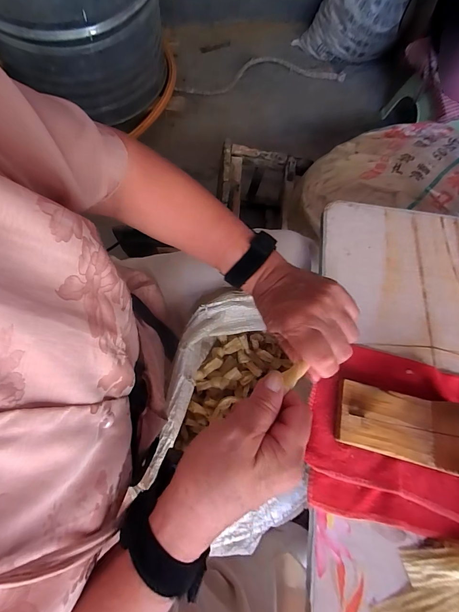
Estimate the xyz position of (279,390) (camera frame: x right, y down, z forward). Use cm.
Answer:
(3.4, 6.0, 24.8)

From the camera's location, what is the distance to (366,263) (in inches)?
16.25

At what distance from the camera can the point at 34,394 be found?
169 mm

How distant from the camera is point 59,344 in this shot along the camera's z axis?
0.175m

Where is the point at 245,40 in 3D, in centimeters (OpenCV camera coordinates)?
(5.6, -112.1, 118.5)

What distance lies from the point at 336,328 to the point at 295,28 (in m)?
1.510

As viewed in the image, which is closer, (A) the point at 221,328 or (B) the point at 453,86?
(A) the point at 221,328

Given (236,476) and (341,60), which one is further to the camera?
(341,60)

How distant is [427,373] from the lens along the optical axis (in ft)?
1.210

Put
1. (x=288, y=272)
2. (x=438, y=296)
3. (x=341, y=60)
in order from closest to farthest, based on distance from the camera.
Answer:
(x=288, y=272) < (x=438, y=296) < (x=341, y=60)

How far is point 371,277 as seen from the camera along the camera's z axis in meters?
0.406

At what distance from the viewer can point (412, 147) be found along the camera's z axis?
630 mm

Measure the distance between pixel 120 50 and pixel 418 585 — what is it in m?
1.192

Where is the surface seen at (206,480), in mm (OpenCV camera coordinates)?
(-18, 107, 207)

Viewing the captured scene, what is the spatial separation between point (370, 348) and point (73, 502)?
0.322 metres

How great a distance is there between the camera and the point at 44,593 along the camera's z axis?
0.180 meters

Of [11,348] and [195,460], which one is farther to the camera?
[195,460]

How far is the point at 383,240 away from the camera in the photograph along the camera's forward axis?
425 millimetres

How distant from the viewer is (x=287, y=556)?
580 millimetres

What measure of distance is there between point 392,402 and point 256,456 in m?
0.193

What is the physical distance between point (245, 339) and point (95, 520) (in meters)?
0.362

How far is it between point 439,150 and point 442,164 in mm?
33

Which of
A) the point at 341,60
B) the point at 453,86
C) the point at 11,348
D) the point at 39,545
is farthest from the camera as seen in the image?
the point at 341,60
